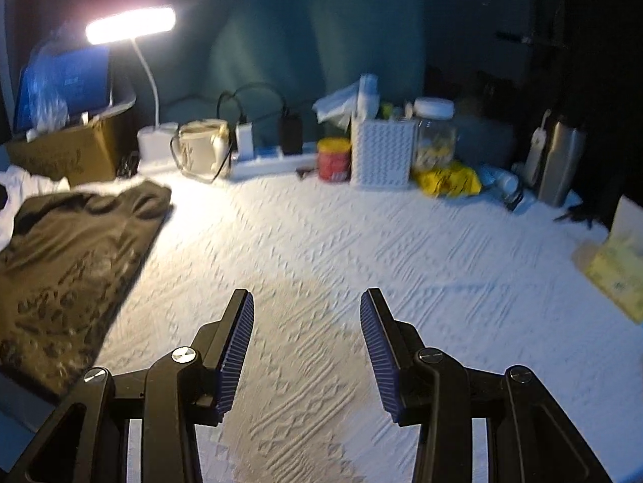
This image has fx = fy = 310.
<question>Horizontal centring check: should the dark printed shirt at pixel column 63, row 274 move left or right, with the camera held still?</question>
<answer>right</answer>
<question>With an aperture of 40 millimeters, is the gripper too narrow for the red tin at pixel column 333, row 160?</question>
<answer>Yes</answer>
<question>Which direction must the steel flask be moved, horizontally, to be centred in the photograph?</question>
<answer>left</answer>
